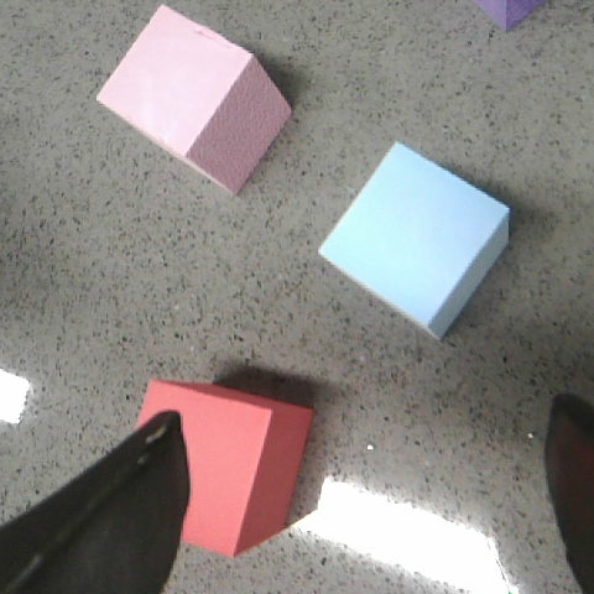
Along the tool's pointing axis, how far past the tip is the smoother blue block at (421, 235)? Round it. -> Along the gripper's pointing direction, the smoother blue block at (421, 235) lies ahead of the fingertips by 0.15m.
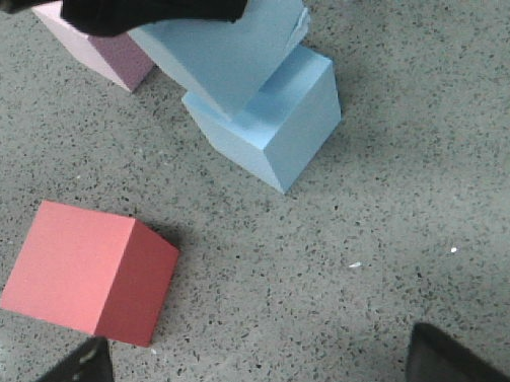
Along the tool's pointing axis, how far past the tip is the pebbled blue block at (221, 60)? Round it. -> Along the gripper's pointing direction, the pebbled blue block at (221, 60) lies ahead of the fingertips by 0.12m.
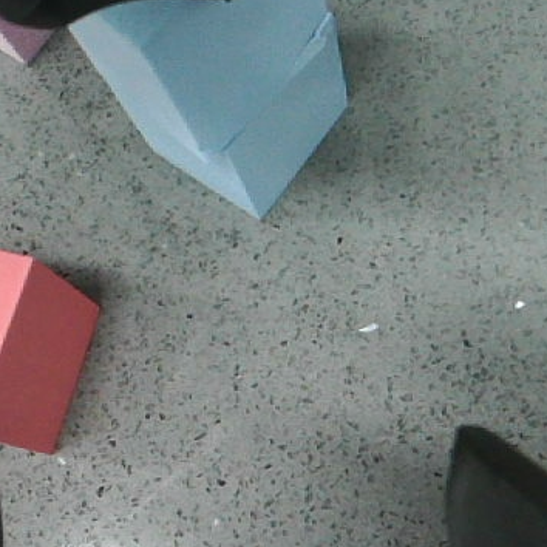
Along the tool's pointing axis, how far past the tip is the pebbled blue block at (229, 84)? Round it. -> Along the gripper's pointing direction, the pebbled blue block at (229, 84) lies ahead of the fingertips by 0.14m.
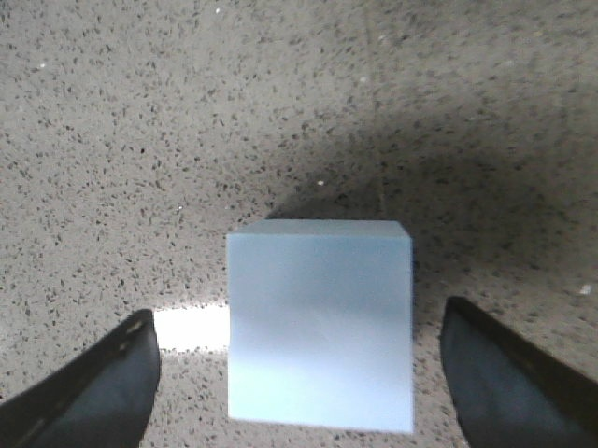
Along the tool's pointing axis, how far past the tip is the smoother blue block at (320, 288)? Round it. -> Along the gripper's pointing direction, the smoother blue block at (320, 288) lies ahead of the fingertips by 0.03m.
